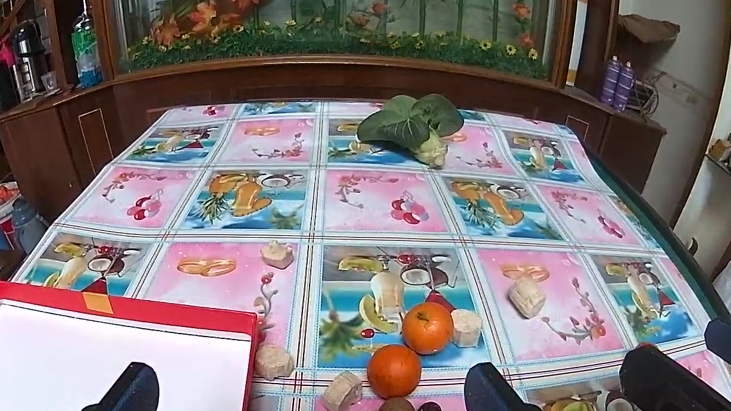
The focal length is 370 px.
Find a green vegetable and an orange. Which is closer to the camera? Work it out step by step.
Green vegetable: pixel (410, 123), depth ≈ 44.3 cm
Orange: pixel (393, 370), depth ≈ 20.1 cm
Depths: 20.1 < 44.3
Closer to the camera: orange
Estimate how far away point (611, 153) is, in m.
1.072
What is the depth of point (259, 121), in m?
0.554
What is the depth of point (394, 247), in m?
0.327
